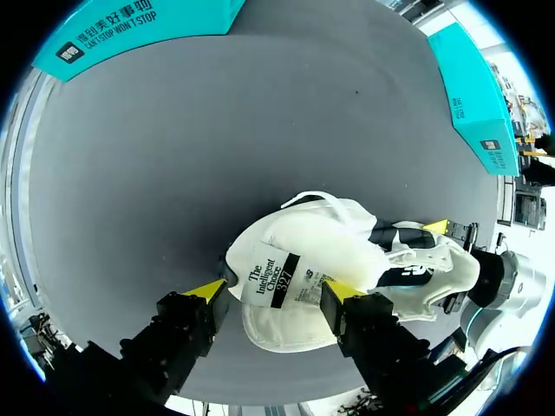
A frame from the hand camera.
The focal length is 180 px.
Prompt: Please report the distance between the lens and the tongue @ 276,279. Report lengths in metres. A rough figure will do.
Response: ~0.12 metres.

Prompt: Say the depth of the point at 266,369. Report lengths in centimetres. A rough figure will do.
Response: ~21 centimetres.

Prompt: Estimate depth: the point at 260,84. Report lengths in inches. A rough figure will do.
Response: ~6 inches.

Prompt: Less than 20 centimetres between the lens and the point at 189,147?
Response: Yes.

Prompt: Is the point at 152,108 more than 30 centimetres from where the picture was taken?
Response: No.

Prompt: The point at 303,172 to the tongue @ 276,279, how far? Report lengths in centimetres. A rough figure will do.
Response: ~10 centimetres.

